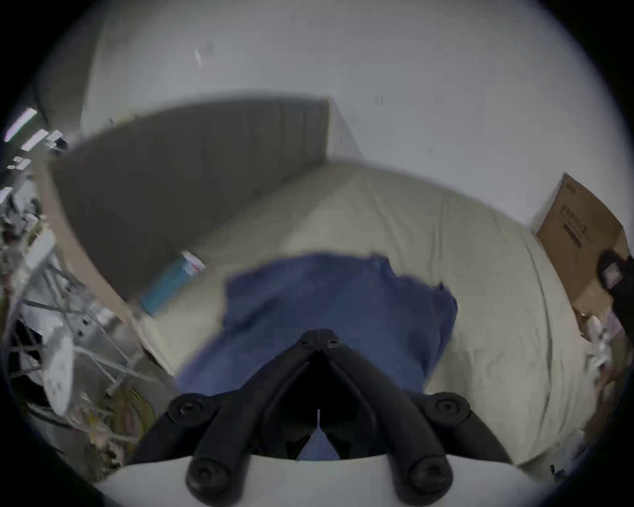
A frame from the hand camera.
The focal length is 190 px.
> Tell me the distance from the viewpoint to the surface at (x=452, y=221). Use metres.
0.547
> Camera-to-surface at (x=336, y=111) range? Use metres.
0.844
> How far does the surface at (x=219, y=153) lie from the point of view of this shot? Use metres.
0.369
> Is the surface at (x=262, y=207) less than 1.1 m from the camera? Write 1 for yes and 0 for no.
1
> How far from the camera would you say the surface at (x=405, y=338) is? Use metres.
0.256
